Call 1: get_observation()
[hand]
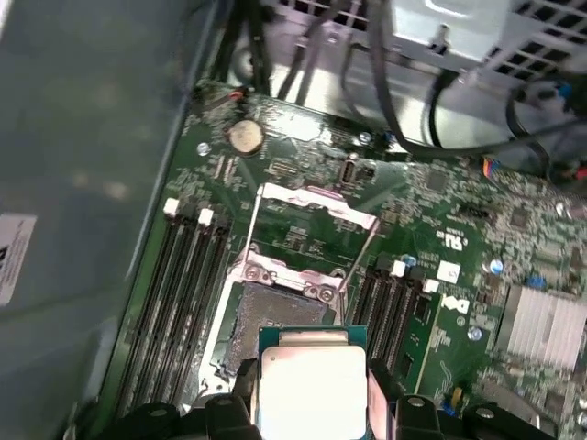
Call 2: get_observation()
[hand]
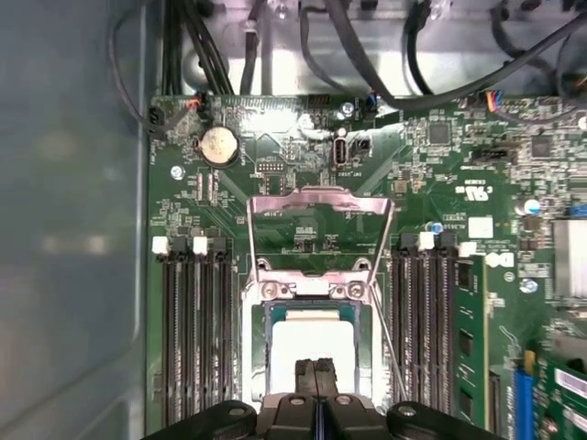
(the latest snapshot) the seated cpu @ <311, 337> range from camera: 8 inches
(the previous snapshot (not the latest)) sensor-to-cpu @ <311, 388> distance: 6 inches
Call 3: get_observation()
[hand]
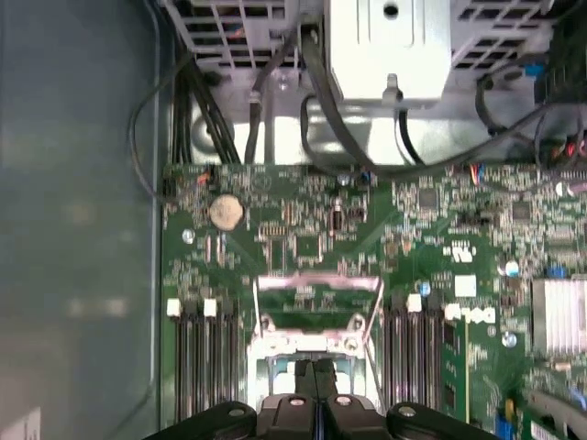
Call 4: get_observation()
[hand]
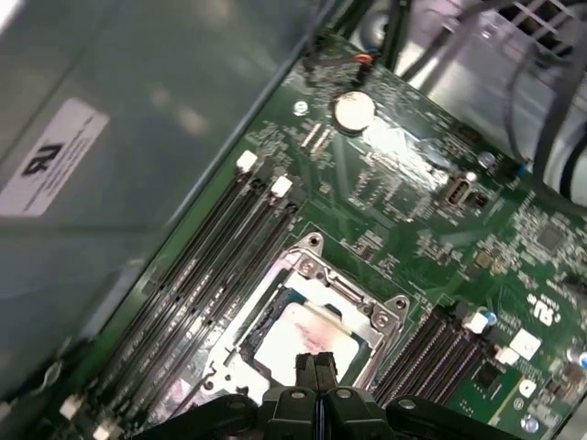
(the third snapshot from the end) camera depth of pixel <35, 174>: 5 inches
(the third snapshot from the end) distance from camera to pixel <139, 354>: 8 inches
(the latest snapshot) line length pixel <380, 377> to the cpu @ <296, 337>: 2 inches
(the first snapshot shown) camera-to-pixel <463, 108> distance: 10 inches
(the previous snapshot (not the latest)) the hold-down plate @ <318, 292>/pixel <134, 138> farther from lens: The hold-down plate @ <318, 292>
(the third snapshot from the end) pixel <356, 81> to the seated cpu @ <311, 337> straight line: 6 inches
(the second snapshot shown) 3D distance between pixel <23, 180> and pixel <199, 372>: 5 inches
